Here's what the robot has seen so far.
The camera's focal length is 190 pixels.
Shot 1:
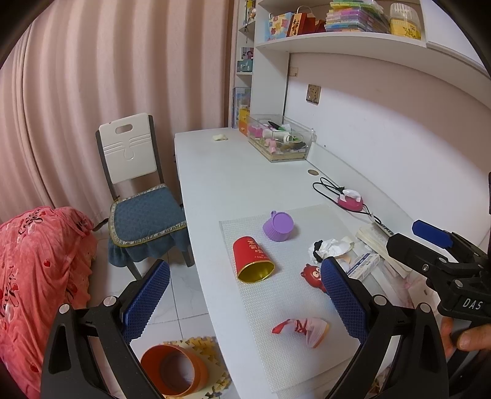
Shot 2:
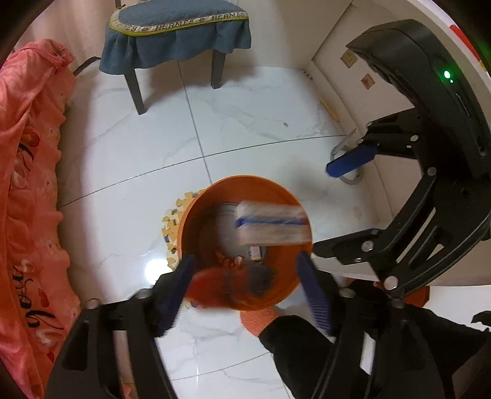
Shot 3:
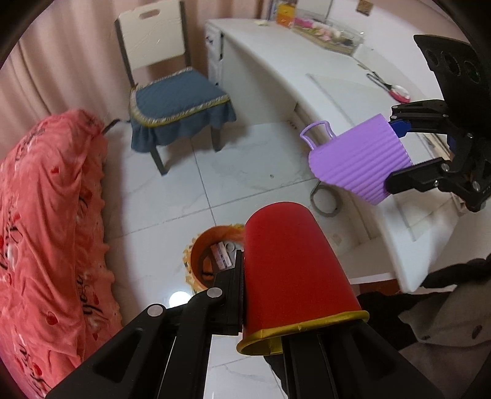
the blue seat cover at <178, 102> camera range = 27 inches
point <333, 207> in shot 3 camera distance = 40 inches
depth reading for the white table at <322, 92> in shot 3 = 13 inches
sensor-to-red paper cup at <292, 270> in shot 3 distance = 3 inches
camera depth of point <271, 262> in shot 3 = 3 inches
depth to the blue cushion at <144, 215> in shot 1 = 36 inches
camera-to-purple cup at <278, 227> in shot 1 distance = 16 inches
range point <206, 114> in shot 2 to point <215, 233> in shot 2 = 19 inches
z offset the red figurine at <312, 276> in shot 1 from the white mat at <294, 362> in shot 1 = 4 inches
